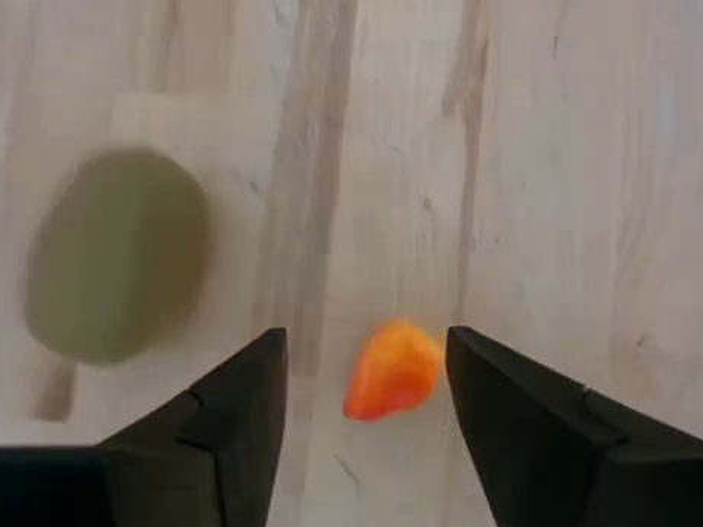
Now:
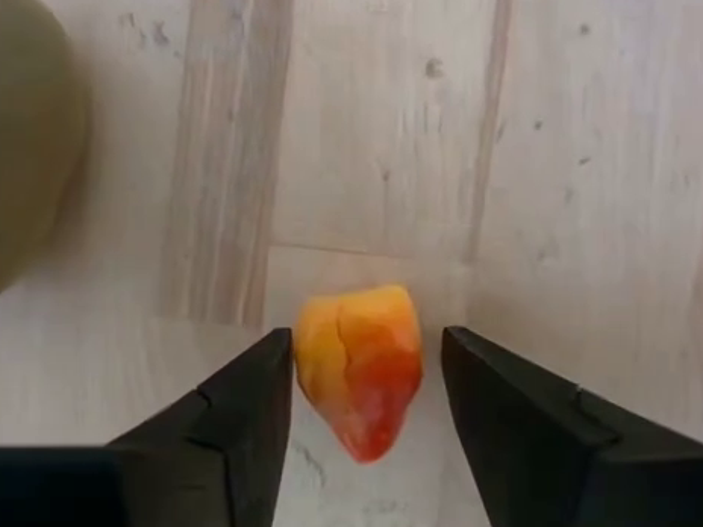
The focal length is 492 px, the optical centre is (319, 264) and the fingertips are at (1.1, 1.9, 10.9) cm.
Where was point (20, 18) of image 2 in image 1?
[169, 177]
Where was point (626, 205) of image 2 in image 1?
[559, 292]
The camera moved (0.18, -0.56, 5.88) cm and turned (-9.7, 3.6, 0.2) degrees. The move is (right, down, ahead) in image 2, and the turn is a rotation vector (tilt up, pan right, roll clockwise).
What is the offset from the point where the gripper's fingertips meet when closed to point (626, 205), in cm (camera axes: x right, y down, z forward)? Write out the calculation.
Match in image 1: (559, 292)
Lens distortion: small
Without the rotation = (559, 292) rotated by (9.7, -3.6, -0.2) degrees = (523, 208)
Shift in x = 523 − 626 = -103 px
Pixels from centre = 523 − 319 = 204 px
Depth = (focal length × move right − pixels from centre × move ahead) / shift = (492 × 0.18 − 204 × 5.88) / (-103) = (88.56 − 1199.52) / (-103) = -1110.96 / (-103) = 10.8 cm
Right of the camera = (x − centre x) × depth / focal length = (626 − 319) × 10.8 / 492 = 6.7 cm
Down from the camera = (y − centre y) × depth / focal length = (205 − 264) × 10.8 / 492 = -1.3 cm
From the fingertips = (right, down, depth) − fingertips = (6.7, -1.3, 10.8) − (1.1, 1.9, 10.9) = (5.6, -3.2, -0.1) cm
Between the fingers? no
